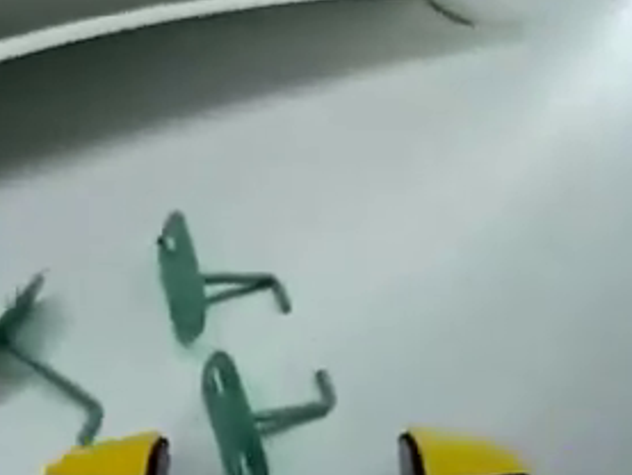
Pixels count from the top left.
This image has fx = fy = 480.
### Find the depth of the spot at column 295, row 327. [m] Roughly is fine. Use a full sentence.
The spot at column 295, row 327 sits 0.17 meters from the camera.

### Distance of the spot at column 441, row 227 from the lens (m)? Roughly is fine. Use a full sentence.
From where the picture was taken, the spot at column 441, row 227 is about 0.22 meters away.

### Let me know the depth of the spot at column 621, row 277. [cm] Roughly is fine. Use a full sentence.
The distance from the camera to the spot at column 621, row 277 is 25 centimeters.

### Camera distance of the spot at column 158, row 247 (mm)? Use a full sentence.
From where the picture was taken, the spot at column 158, row 247 is about 162 millimeters away.

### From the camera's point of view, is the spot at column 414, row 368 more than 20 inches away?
no

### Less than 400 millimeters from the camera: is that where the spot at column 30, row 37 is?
yes

